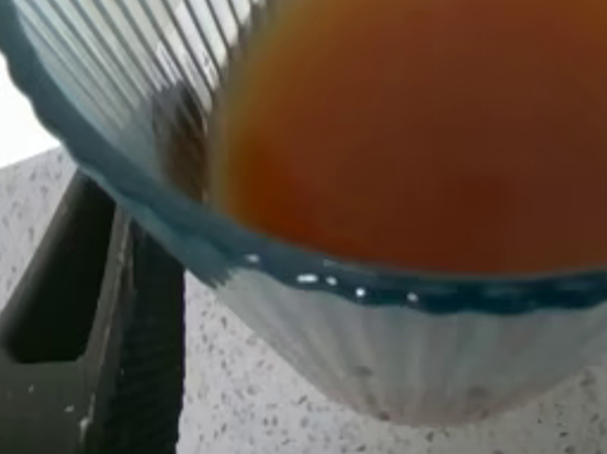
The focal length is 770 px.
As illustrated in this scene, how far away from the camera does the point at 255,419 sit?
32.1cm

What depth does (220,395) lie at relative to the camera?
33.2cm

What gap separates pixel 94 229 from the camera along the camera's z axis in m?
0.096

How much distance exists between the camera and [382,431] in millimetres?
293

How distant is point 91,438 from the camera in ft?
0.246

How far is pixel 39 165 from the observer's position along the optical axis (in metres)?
0.428

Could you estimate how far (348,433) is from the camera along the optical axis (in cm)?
30.0

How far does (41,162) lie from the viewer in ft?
1.401
